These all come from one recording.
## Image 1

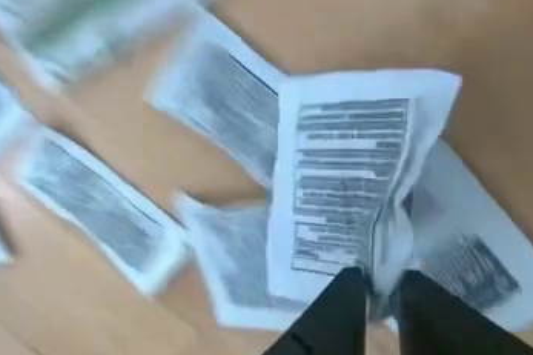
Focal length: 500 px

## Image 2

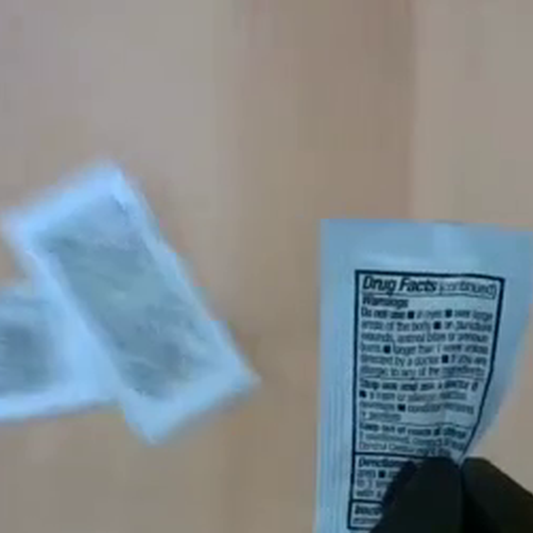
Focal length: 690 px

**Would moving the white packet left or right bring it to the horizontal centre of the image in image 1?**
right

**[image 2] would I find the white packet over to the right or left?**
left

